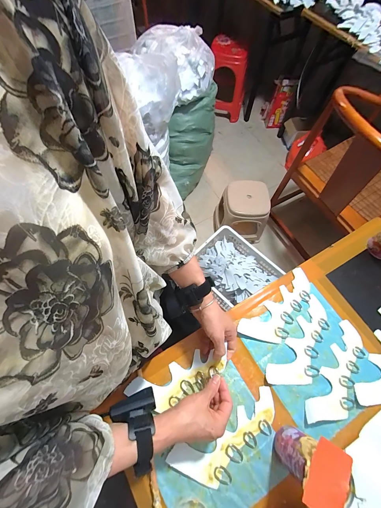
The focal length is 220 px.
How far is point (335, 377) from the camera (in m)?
0.436
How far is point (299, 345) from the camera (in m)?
0.469
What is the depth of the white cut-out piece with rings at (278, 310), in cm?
50.0
